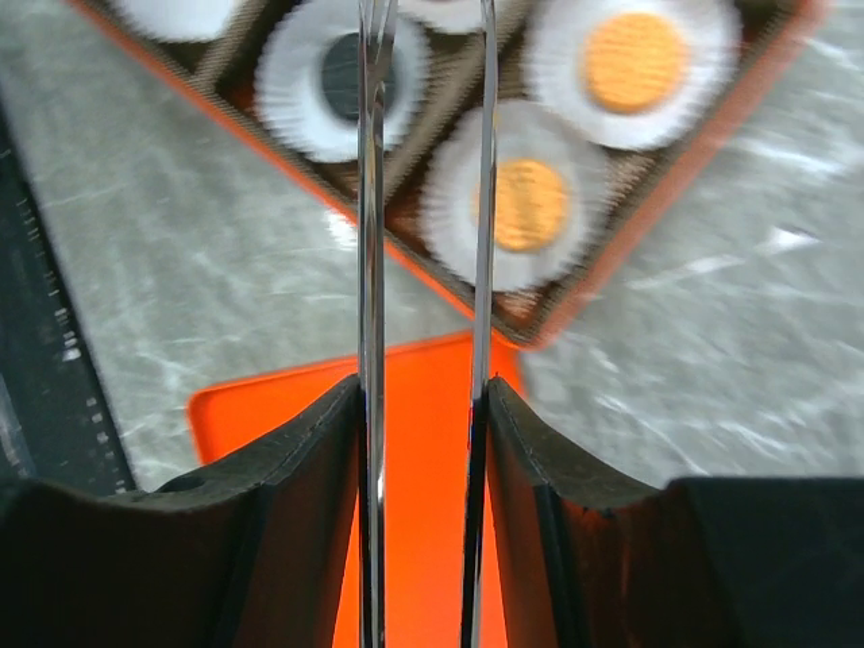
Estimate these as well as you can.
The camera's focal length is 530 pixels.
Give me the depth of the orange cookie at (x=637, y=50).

The orange cookie at (x=637, y=50) appears at a camera distance of 26.4 centimetres.

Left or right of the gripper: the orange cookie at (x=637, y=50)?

For alignment with the orange cookie at (x=637, y=50), the direction of travel is right.

